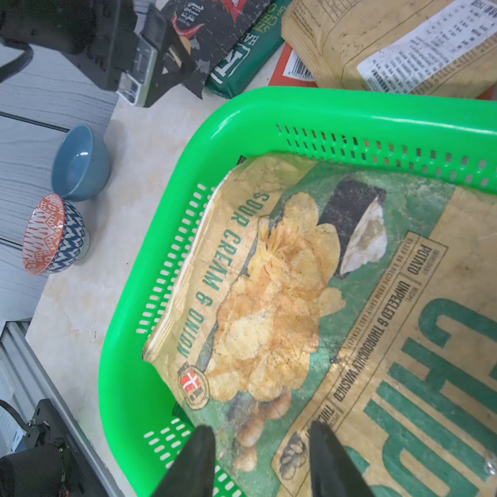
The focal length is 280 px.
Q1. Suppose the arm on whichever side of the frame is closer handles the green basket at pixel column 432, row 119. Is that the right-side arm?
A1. Yes.

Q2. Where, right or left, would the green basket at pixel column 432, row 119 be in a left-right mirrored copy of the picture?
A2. Left.

